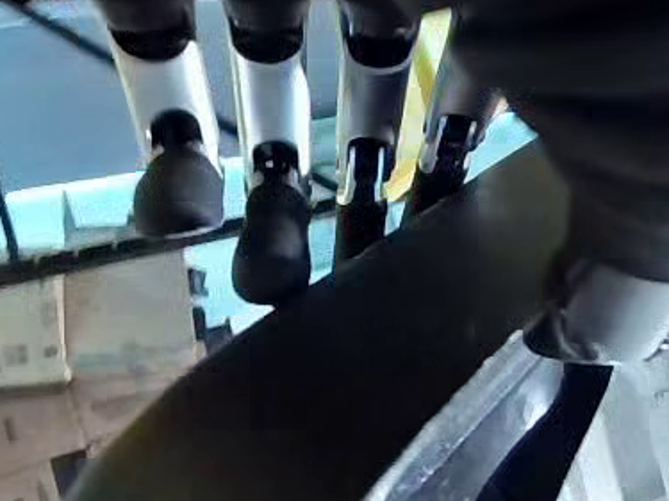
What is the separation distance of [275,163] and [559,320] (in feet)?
0.230

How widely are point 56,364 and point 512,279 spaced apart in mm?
1424

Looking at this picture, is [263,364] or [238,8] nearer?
[263,364]

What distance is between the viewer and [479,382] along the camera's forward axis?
0.078 meters

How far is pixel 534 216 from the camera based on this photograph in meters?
0.109

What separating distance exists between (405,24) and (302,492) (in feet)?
0.315

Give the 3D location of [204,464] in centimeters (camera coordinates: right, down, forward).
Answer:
(-1.8, 2.9, 7.2)

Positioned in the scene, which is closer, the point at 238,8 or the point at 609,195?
the point at 609,195

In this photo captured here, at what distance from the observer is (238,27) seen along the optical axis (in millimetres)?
117

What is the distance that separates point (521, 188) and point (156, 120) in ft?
0.264

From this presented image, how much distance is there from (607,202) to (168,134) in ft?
0.300

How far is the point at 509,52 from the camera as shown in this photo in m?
0.068

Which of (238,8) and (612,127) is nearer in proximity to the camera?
(612,127)

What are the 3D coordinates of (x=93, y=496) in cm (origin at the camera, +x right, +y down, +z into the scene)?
(-3.7, 3.8, 8.2)

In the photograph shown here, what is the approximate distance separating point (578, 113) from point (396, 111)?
74 mm

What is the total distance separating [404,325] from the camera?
86 millimetres

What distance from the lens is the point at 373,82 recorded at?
13.0 centimetres

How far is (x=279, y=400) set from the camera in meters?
0.078

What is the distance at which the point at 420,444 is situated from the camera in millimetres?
70

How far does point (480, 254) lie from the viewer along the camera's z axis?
3.92 inches

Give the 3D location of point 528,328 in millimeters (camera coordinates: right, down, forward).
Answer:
(30, 13, 88)
